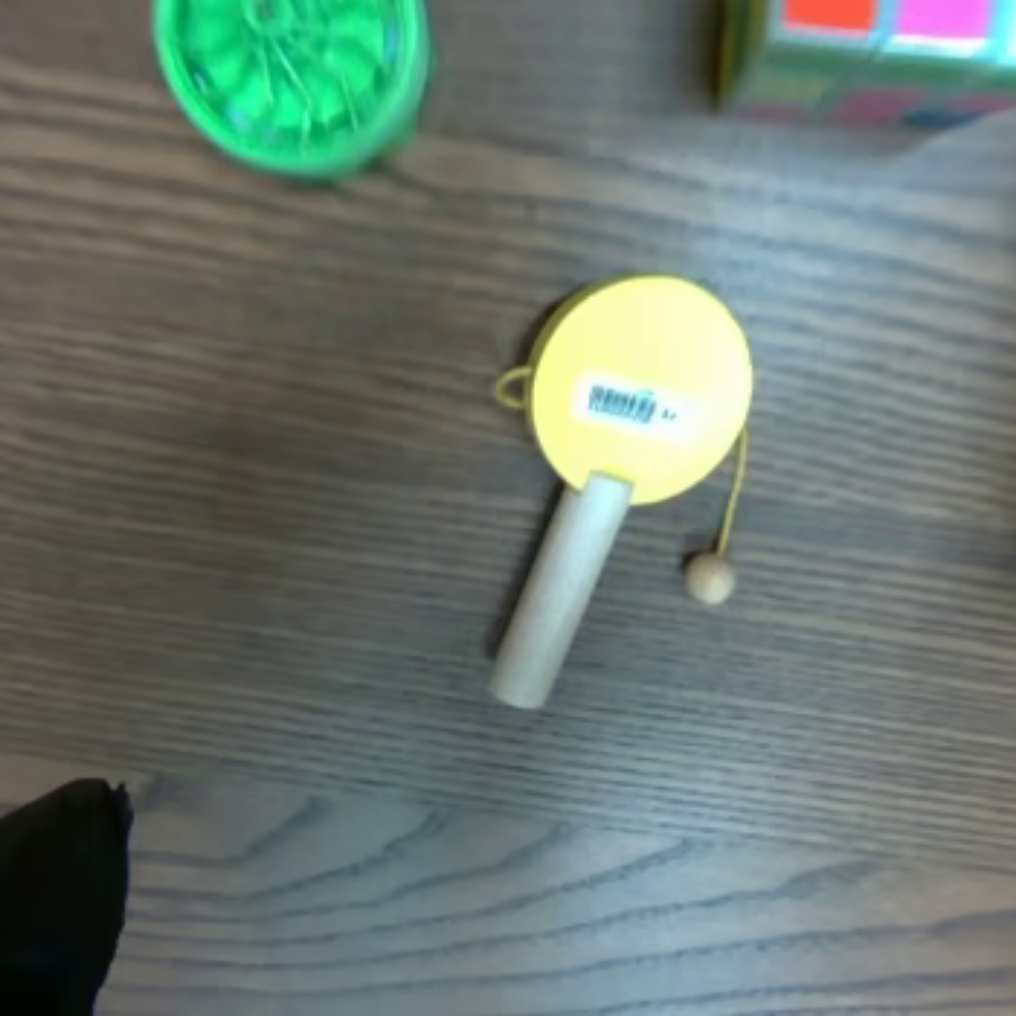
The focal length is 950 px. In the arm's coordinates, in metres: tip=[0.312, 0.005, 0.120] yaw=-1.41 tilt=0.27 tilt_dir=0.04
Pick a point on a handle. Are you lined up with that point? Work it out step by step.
Handle: pixel (593, 509)
Spot straight below the gripper: (572, 548)
Offset right in the image ≈ 0.005 m
Offset up in the image ≈ 0.009 m
Image right, in the arm's axes = (cos(yaw), sin(yaw)) = (cos(-1.41), sin(-1.41)) = (0.160, -0.987)
Image up, in the arm's axes = (-sin(yaw), cos(yaw)) = (0.987, 0.160)
Move = offset right × image right + offset up × image up = 0.005 × (0.160, -0.987) + 0.009 × (0.987, 0.160) = (0.010, -0.003) m
New position = tip + move = (0.312, 0.005) + (0.010, -0.003) = (0.322, 0.002) m
Length of the move = √(0.010² + (-0.003)²) = 0.010 m
Lined up (within 0.02 m)? 0.010 < 0.02, so yes
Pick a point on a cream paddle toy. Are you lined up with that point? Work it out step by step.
Cream paddle toy: pixel (637, 375)
Spot straight below the gripper: (572, 548)
Offset right in the image ≈ 0.013 m
Offset up in the image ≈ 0.038 m
Image right, in the arm's axes = (cos(yaw), sin(yaw)) = (cos(-1.41), sin(-1.41)) = (0.160, -0.987)
Image up, in the arm's axes = (-sin(yaw), cos(yaw)) = (0.987, 0.160)
Move = offset right × image right + offset up × image up = 0.013 × (0.160, -0.987) + 0.038 × (0.987, 0.160) = (0.040, -0.007) m
New position = tip + move = (0.312, 0.005) + (0.040, -0.007) = (0.352, -0.002) m
Length of the move = √(0.040² + (-0.007)²) = 0.041 m
Lined up (within 0.02 m)? 0.041 ≥ 0.02, so no
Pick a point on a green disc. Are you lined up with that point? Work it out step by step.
Green disc: pixel (288, 44)
Spot straight below the gripper: (572, 548)
Offset right in the image ≈ -0.056 m
Offset up in the image ≈ 0.101 m
Image right, in the arm's axes = (cos(yaw), sin(yaw)) = (cos(-1.41), sin(-1.41)) = (0.160, -0.987)
Image up, in the arm's axes = (-sin(yaw), cos(yaw)) = (0.987, 0.160)
Move = offset right × image right + offset up × image up = -0.056 × (0.160, -0.987) + 0.101 × (0.987, 0.160) = (0.091, 0.071) m
New position = tip + move = (0.312, 0.005) + (0.091, 0.071) = (0.403, 0.076) m
Length of the move = √(0.091² + 0.071²) = 0.115 m
Lined up (within 0.02 m)? 0.115 ≥ 0.02, so no
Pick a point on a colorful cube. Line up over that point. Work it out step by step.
Colorful cube: pixel (875, 47)
Spot straight below the gripper: (572, 548)
Offset right in the image ≈ 0.048 m
Offset up in the image ≈ 0.095 m
Image right, in the arm's axes = (cos(yaw), sin(yaw)) = (cos(-1.41), sin(-1.41)) = (0.160, -0.987)
Image up, in the arm's axes = (-sin(yaw), cos(yaw)) = (0.987, 0.160)
Move = offset right × image right + offset up × image up = 0.048 × (0.160, -0.987) + 0.095 × (0.987, 0.160) = (0.101, -0.032) m
New position = tip + move = (0.312, 0.005) + (0.101, -0.032) = (0.413, -0.027) m
Length of the move = √(0.101² + (-0.032)²) = 0.106 m
Lined up before moving (within 0.02 m)? 0.106 ≥ 0.02, so no
